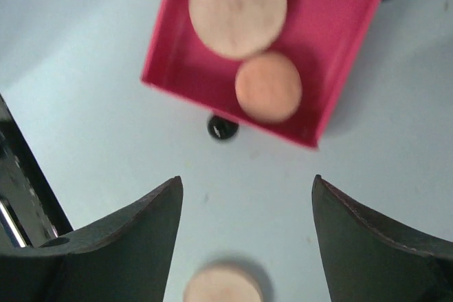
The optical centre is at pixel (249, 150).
(1) What are the components, in centimetres, of the vector that starts at the fingertips and ends at the tan disc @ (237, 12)? Use camera axes x right, y down, z forward.
Solution: [-0.9, -13.5, 10.3]
(2) Using camera axes x right, y down, z forward, what displacement in centimetres would take the gripper's fingertips to the glossy dark round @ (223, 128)?
Solution: [-2.2, -3.6, 12.1]
